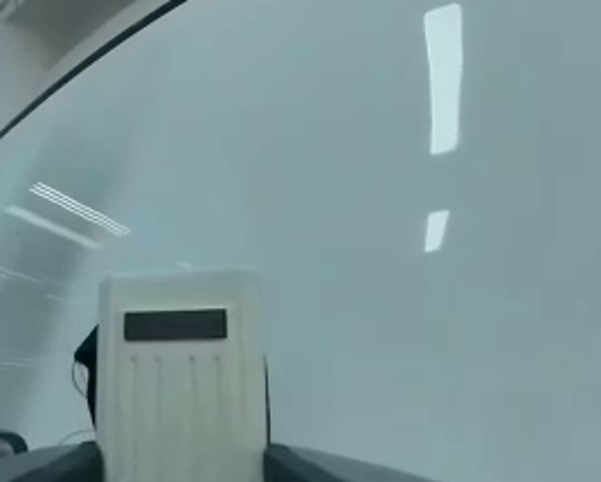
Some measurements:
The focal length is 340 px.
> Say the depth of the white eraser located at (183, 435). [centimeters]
The depth is 8.9 centimeters.
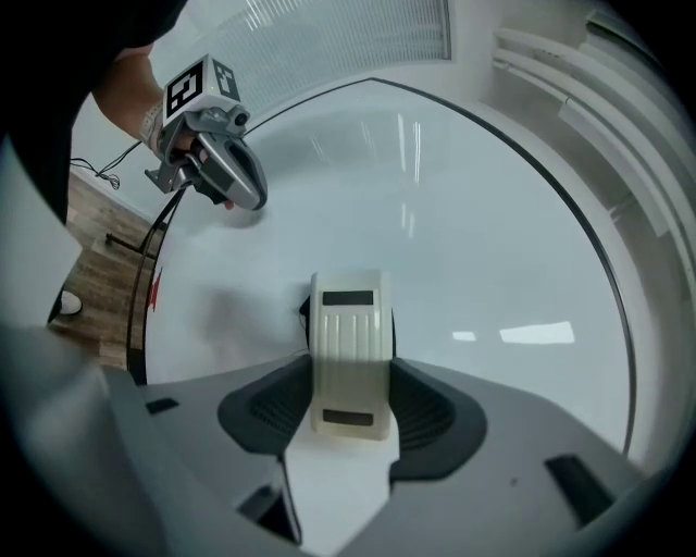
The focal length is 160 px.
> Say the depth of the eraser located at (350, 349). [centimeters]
The depth is 10.3 centimeters.
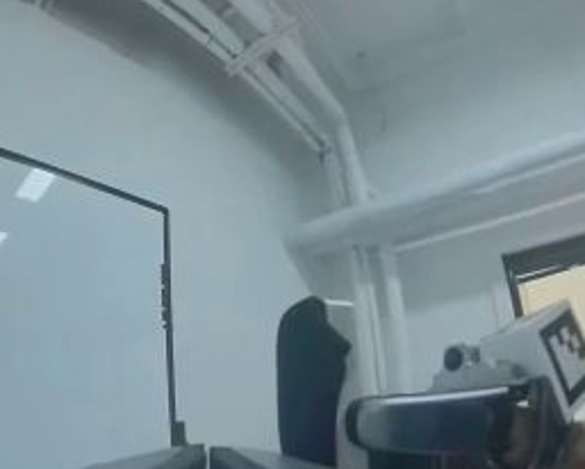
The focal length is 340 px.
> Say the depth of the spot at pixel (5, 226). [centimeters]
The depth is 52.9 centimeters.
